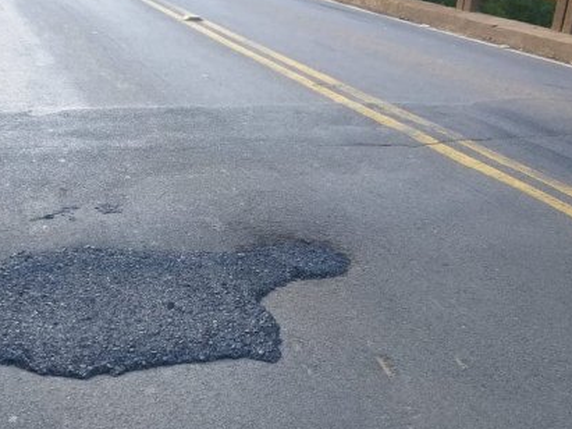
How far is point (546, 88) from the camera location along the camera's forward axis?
1039 cm

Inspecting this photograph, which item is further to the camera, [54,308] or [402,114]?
[402,114]

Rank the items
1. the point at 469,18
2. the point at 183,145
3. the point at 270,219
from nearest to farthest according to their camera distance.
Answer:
the point at 270,219 → the point at 183,145 → the point at 469,18

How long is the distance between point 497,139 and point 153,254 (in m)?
3.92

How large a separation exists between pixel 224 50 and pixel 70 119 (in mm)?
4126

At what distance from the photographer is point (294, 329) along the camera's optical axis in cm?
408

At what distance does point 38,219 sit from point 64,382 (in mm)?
1873

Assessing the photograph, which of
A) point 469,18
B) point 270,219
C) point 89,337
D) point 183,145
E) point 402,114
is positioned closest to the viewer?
point 89,337

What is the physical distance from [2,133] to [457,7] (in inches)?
471

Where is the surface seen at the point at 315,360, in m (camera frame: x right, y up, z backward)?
(0.12, -0.62, -3.83)

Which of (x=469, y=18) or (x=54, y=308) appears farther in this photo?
(x=469, y=18)

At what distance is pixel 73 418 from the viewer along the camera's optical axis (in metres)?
3.23

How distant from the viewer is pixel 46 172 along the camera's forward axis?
19.7 feet

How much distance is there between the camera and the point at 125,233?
16.4 ft

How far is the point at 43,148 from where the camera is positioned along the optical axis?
258 inches

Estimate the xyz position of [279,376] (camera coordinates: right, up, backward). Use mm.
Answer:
(-30, -668, -3667)

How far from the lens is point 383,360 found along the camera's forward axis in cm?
388

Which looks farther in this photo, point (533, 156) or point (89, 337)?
point (533, 156)

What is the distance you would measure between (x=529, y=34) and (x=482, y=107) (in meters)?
5.19

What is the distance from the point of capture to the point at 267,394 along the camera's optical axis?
3521mm

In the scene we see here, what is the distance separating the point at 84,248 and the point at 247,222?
105 cm

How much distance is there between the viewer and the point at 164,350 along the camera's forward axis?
374 centimetres

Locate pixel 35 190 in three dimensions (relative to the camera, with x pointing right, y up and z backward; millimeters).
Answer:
(-1611, 159, -5626)
